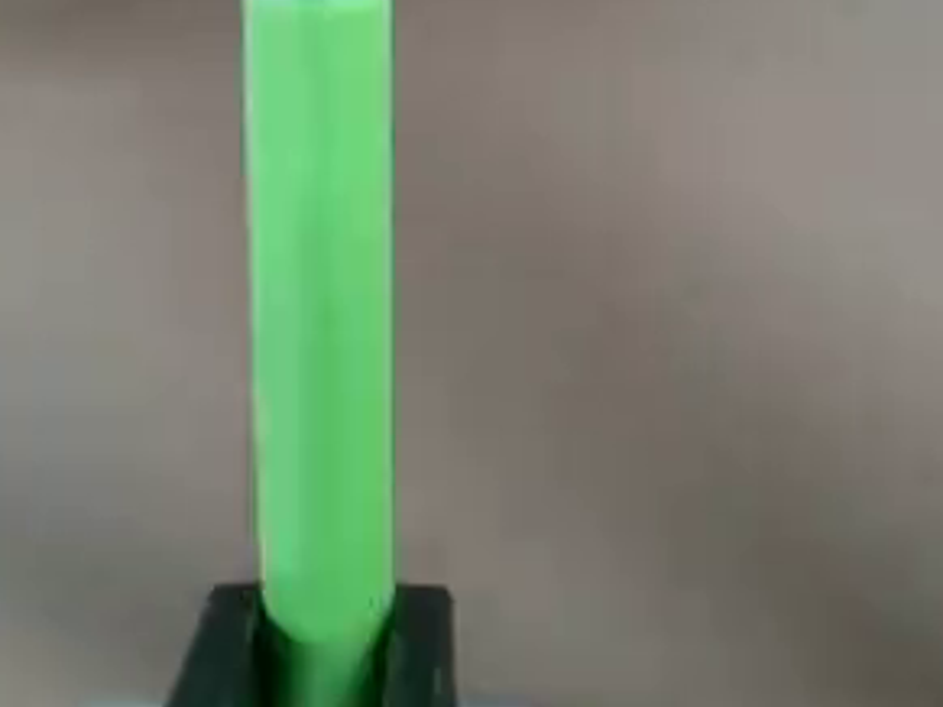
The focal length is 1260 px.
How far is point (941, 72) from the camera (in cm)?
49.9
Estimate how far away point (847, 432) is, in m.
0.488
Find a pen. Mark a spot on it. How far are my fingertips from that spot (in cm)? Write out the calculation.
Where the fingertips would meet: at (334, 653), depth: about 15.6 cm
Pen: at (322, 167), depth: about 12.6 cm
Ahead = object depth - fingertip depth = 12.6 - 15.6 = -3.0 cm
Right of the fingertips: about 0.0 cm
Down from the fingertips: about -5.8 cm
Total distance = sqrt(ahead^2 + right^2 + down^2) = sqrt((-3.0)^2 + 0.0^2 + (-5.8)^2) = 6.5 cm
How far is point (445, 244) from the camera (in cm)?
51.9
